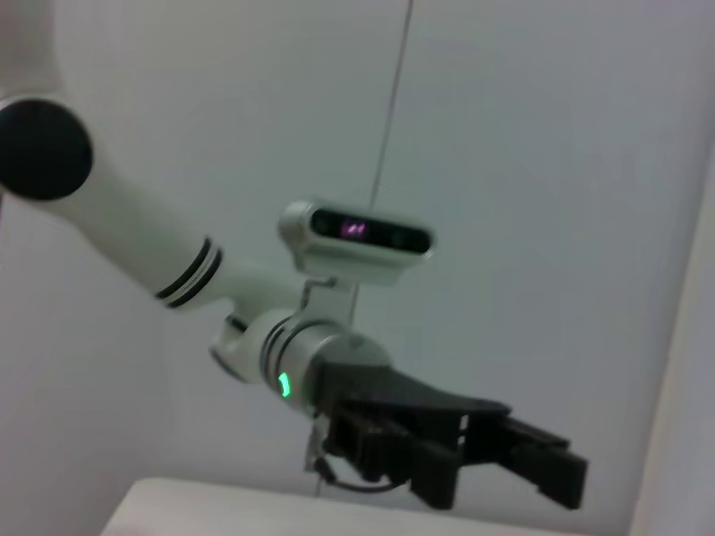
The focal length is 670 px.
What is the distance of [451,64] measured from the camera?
73.5 centimetres

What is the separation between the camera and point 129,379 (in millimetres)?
737

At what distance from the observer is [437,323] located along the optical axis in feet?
2.537

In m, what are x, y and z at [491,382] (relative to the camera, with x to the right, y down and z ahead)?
(0.147, 0.131, 0.789)

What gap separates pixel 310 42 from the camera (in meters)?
0.714

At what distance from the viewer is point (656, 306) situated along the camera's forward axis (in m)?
0.805

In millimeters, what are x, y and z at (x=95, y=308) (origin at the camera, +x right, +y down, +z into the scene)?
(-287, 41, 725)

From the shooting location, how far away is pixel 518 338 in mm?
788

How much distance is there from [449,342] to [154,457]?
1.153 ft

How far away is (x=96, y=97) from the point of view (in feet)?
2.305

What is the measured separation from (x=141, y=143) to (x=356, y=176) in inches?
9.02

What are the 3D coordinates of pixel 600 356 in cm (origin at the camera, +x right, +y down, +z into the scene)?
(27.8, 10.2, 80.3)

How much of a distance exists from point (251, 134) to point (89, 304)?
25.0cm

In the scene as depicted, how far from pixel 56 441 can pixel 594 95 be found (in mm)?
700

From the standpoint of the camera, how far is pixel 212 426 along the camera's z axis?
2.470 ft

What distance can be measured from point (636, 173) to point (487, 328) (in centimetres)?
24.6

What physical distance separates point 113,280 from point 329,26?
35.3 cm

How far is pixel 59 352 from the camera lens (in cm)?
72.5
